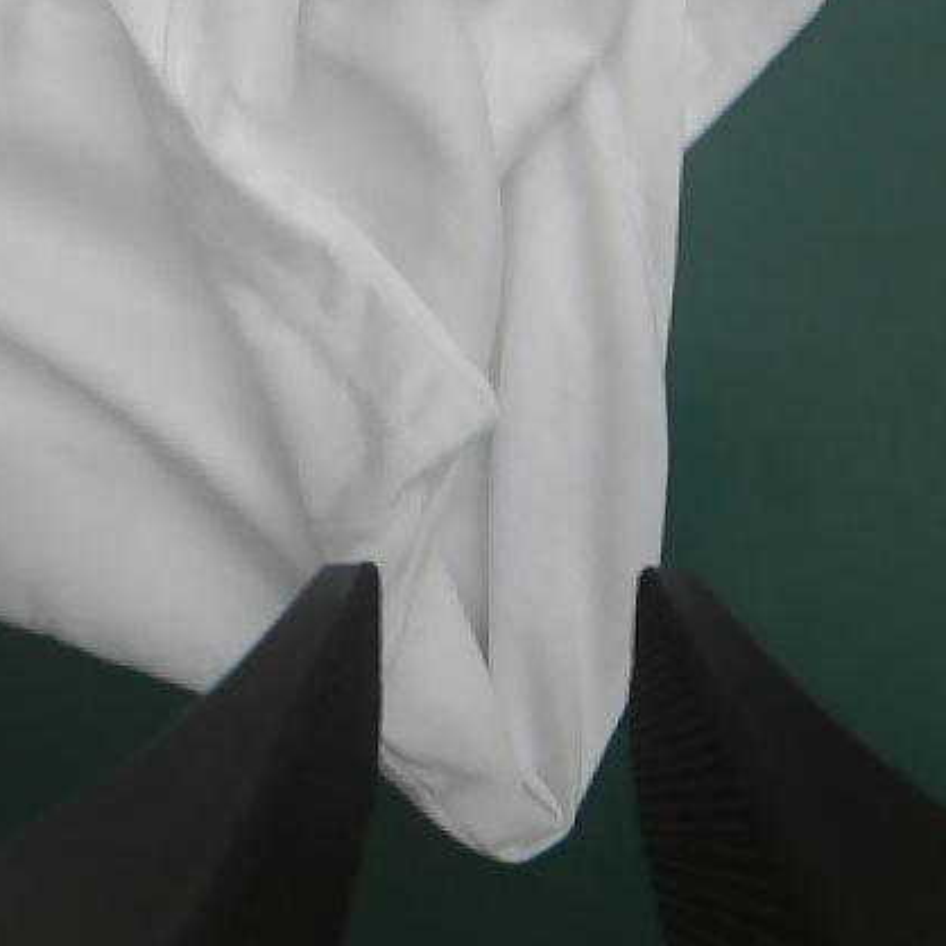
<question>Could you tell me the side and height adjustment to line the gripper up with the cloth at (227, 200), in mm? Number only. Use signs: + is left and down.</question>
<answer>(+70, -8)</answer>
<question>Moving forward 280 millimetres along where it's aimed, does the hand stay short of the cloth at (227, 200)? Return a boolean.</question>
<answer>false</answer>
